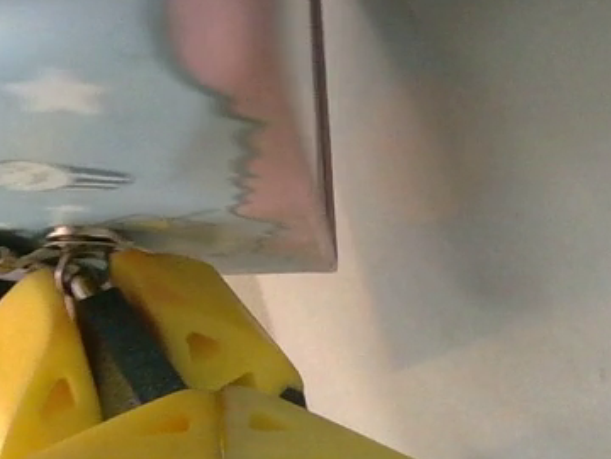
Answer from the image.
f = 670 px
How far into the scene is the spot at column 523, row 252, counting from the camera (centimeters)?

Depth: 17 cm.

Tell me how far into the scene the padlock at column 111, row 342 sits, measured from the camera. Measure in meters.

Somewhere near 0.10 m.

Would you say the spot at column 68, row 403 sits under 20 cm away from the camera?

yes

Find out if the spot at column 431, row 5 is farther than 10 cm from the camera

yes

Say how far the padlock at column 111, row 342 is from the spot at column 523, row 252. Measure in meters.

My estimate is 0.11 m.

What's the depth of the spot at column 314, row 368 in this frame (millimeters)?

Maybe 497 mm.

